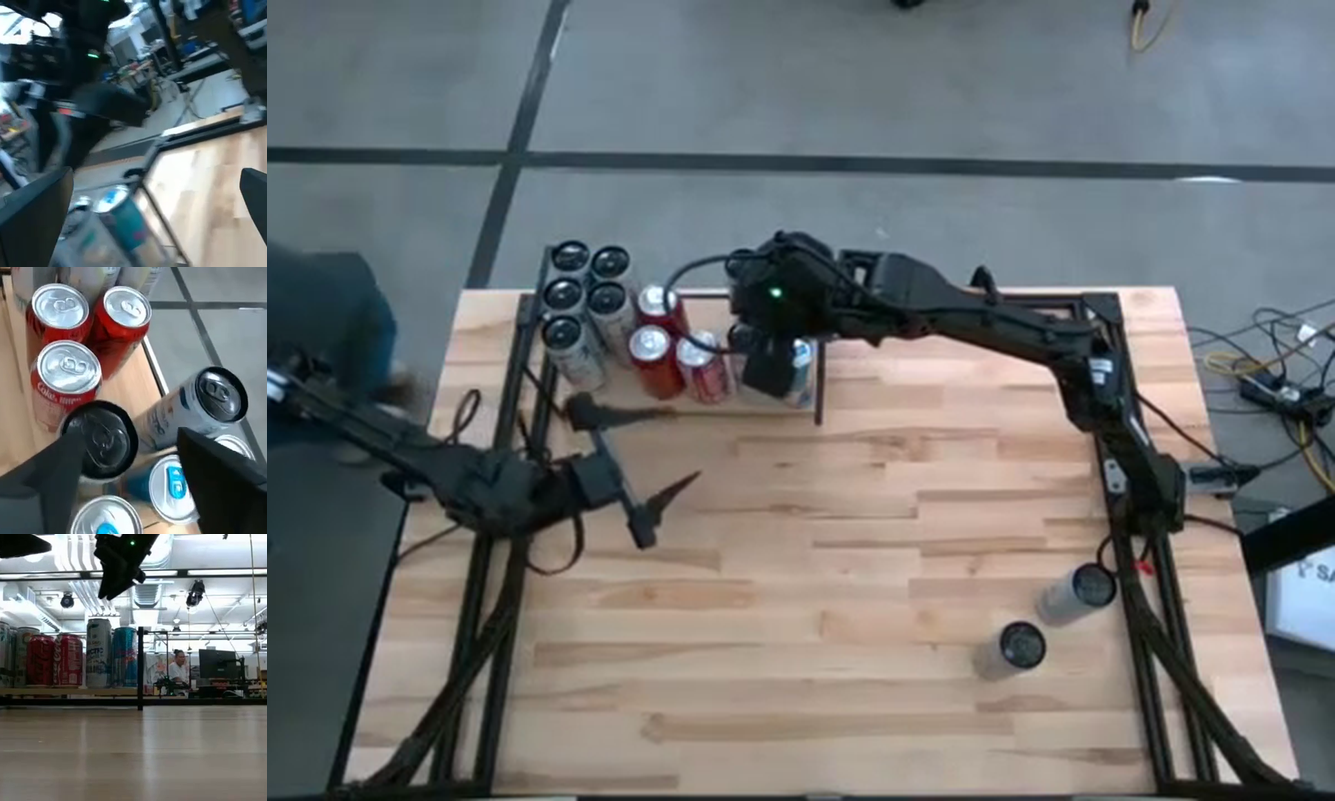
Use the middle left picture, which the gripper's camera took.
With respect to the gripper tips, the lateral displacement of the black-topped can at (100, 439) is 19 mm left.
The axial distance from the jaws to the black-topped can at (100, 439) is 46 mm.
